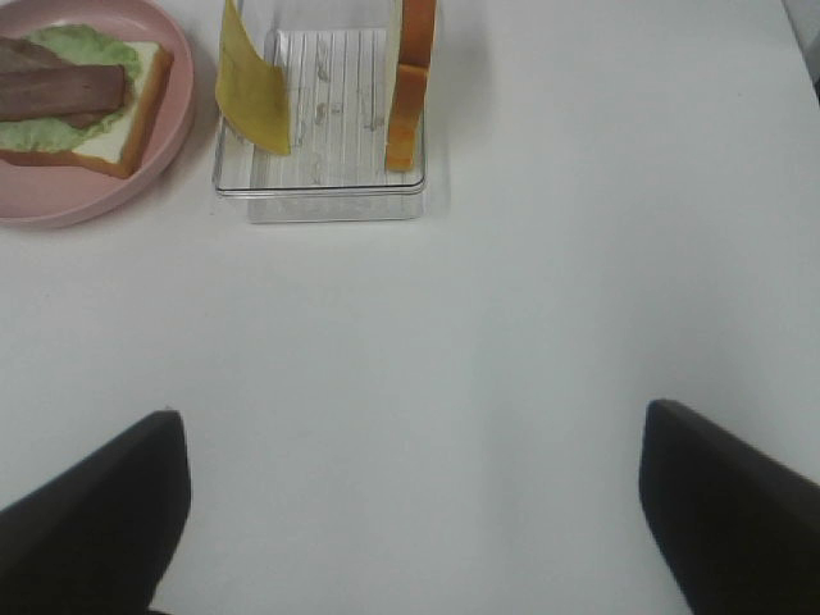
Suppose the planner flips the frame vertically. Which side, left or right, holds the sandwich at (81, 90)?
left
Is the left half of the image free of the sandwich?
no
